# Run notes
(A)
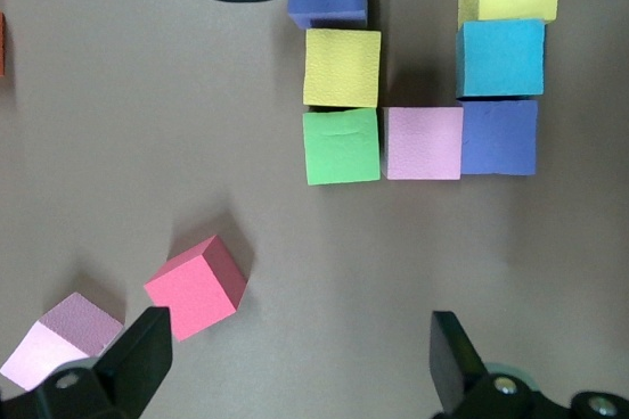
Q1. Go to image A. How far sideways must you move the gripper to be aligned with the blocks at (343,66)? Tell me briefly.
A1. Looks like 2.1 cm to the right.

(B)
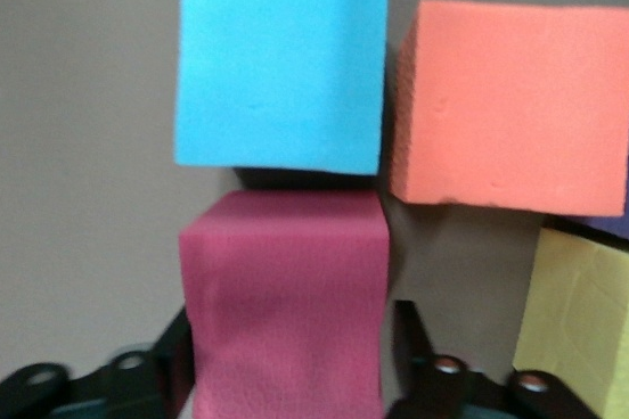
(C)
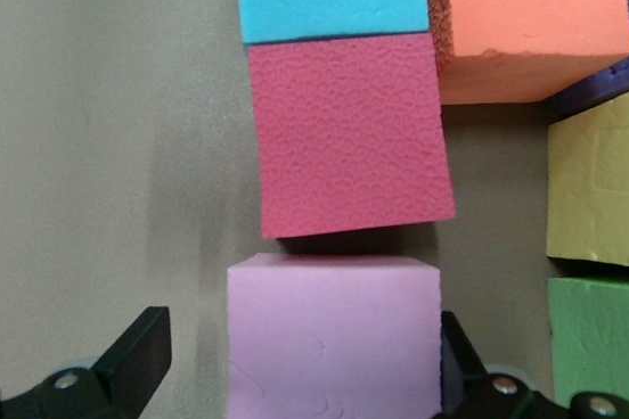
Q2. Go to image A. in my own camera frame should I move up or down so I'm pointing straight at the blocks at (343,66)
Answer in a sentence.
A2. Move the hand up.

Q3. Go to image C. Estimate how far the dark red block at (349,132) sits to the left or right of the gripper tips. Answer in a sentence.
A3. My estimate is 1.7 cm to the right.

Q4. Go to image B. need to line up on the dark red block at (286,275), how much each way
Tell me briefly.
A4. Just 0.2 cm to the left and 3.5 cm up.

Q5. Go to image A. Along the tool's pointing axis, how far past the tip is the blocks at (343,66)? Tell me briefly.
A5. Something like 19.8 cm.

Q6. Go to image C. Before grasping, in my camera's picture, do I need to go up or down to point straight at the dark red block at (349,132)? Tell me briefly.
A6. Up, as the camera sees it.

